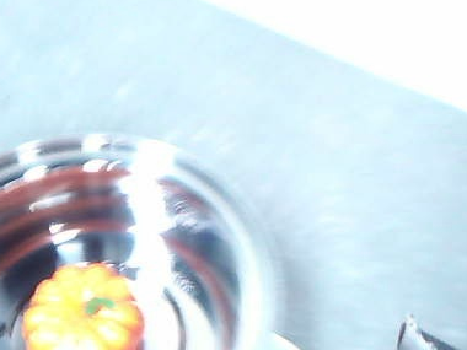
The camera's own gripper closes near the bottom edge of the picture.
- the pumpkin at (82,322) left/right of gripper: Left
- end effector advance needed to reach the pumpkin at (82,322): 0.19 meters
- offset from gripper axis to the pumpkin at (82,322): Left 0.08 meters and down 0.11 meters
